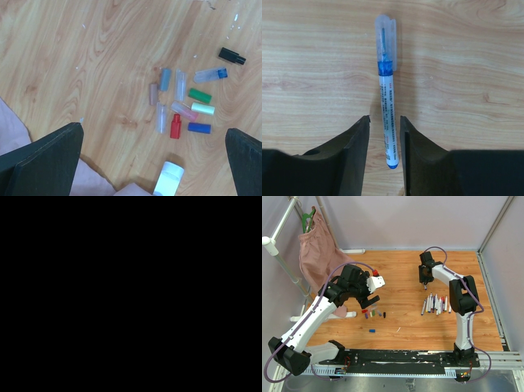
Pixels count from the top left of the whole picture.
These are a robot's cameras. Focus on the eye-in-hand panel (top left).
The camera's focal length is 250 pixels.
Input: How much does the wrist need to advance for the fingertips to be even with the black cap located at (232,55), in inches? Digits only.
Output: 6.5
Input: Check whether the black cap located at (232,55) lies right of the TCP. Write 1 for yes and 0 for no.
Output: 1
